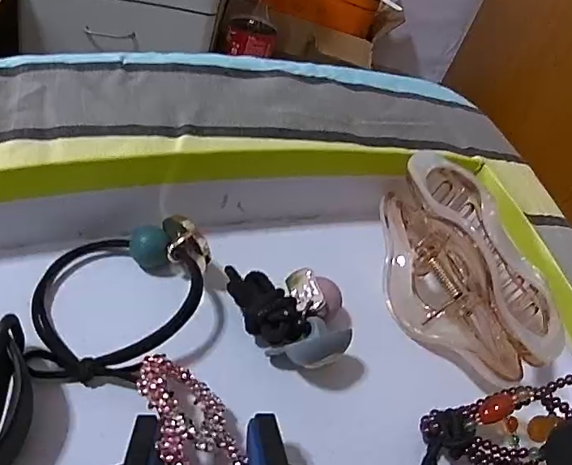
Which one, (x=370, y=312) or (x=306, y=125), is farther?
(x=306, y=125)

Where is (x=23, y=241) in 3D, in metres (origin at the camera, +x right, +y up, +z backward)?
(-0.083, -0.001, -0.144)

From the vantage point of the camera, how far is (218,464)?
4.51 inches

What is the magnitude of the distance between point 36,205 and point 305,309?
8.8cm

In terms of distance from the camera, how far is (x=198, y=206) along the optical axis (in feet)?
0.552

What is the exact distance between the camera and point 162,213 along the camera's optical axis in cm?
16.3

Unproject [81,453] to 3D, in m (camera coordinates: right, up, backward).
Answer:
(-0.052, -0.057, -0.111)

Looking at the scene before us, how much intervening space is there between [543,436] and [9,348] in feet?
0.498

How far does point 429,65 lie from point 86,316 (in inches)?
55.16

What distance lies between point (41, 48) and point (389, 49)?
0.904 meters

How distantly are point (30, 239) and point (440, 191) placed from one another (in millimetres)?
146

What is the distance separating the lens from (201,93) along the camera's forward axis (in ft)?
0.780

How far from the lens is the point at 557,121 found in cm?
77.2

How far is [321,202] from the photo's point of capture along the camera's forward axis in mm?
194

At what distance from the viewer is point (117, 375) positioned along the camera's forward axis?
0.418 ft

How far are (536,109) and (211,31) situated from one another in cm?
62.0

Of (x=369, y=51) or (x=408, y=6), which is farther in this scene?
(x=408, y=6)

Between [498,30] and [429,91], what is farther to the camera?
[498,30]

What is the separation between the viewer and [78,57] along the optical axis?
23.1 cm

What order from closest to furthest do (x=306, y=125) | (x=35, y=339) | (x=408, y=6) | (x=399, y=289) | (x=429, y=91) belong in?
1. (x=35, y=339)
2. (x=399, y=289)
3. (x=306, y=125)
4. (x=429, y=91)
5. (x=408, y=6)

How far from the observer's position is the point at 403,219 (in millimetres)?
180

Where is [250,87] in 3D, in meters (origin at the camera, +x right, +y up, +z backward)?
(-0.017, 0.076, -0.253)

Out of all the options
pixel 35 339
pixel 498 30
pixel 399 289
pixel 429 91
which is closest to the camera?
pixel 35 339
